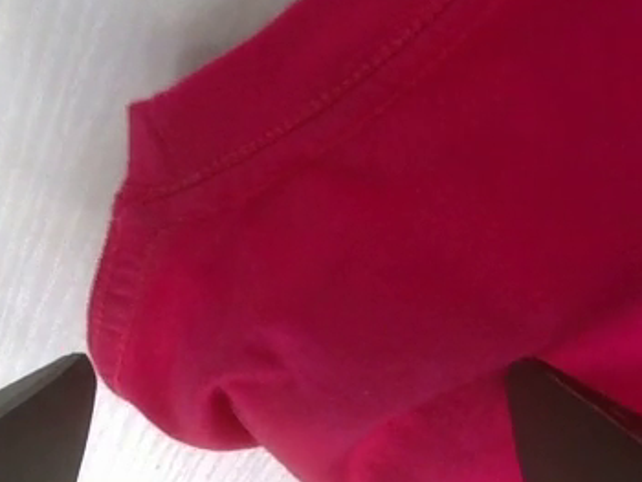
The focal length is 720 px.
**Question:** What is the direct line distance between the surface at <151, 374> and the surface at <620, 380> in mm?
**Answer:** 104 mm

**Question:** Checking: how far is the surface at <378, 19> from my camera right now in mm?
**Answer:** 136 mm

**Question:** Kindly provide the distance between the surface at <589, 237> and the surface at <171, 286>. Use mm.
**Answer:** 88 mm

